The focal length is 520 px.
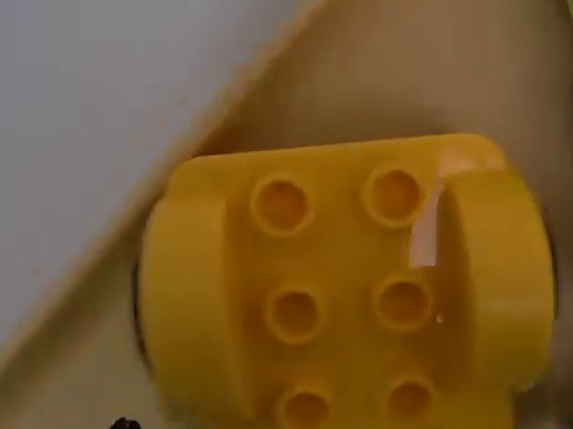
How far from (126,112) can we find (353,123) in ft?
0.135

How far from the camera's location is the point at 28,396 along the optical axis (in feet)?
0.352

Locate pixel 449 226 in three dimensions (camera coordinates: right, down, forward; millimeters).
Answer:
(23, 2, 71)

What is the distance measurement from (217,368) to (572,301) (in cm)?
7.0

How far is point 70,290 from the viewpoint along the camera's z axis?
102mm

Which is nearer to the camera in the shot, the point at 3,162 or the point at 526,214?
the point at 526,214

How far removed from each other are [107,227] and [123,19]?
0.037m

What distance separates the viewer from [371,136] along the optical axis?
96 millimetres

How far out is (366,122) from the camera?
9.5cm

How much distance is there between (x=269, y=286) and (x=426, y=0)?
0.188ft

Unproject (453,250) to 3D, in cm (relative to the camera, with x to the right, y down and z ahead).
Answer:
(2.3, 0.5, 7.0)

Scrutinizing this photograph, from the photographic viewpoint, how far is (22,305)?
0.350ft

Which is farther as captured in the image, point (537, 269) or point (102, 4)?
point (102, 4)

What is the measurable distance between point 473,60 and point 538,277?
0.044 meters

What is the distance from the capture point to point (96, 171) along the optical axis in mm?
102

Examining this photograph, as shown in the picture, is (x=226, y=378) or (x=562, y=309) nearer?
(x=226, y=378)

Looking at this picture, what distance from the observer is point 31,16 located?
99mm

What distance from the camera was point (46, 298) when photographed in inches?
4.07

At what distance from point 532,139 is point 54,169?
0.291ft

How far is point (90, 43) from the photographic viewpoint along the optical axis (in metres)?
0.100

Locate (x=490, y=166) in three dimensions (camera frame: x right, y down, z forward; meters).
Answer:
(0.030, -0.007, 0.075)
